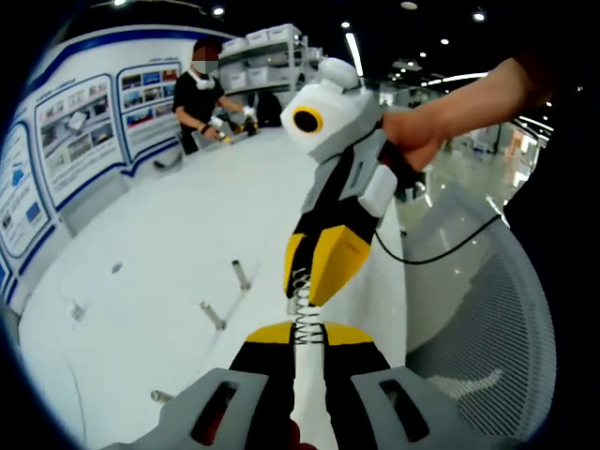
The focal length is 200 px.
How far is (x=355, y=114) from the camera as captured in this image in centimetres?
12.6

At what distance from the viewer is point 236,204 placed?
0.498m

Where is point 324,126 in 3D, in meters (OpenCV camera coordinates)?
(0.017, -0.081, 0.141)

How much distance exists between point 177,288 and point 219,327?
122mm

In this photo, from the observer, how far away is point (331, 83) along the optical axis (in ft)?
0.419

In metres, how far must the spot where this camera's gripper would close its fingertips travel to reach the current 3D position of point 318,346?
0.131

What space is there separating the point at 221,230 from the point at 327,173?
1.053ft

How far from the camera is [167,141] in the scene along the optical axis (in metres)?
1.814

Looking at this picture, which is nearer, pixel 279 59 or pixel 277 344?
pixel 277 344

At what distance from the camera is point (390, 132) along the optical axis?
0.493 ft

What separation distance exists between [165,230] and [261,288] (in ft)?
1.075

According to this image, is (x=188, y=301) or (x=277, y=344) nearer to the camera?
(x=277, y=344)

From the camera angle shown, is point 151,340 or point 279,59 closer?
point 151,340

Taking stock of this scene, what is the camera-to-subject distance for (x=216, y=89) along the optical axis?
111.8cm

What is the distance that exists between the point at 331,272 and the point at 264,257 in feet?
0.817

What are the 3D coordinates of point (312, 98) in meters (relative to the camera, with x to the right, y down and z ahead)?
(0.007, -0.099, 0.128)

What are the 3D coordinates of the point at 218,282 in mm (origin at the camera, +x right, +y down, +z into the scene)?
(-139, 87, 298)

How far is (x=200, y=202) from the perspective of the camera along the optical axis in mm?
525

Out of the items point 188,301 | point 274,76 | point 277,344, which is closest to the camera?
point 277,344

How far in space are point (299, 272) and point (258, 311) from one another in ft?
0.530

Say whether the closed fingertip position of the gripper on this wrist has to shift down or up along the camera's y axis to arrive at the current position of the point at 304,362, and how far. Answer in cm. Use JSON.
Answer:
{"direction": "down", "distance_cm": 9.8}

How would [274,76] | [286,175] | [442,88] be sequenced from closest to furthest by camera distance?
[286,175]
[274,76]
[442,88]

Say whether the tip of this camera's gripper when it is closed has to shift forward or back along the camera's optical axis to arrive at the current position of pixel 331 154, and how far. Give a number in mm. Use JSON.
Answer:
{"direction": "forward", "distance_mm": 52}

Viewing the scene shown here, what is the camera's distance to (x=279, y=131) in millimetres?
1397

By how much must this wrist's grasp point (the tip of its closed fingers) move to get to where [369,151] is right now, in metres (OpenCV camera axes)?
(0.044, -0.115, 0.015)

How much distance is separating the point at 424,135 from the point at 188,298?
0.383m

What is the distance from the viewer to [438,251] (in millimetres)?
273
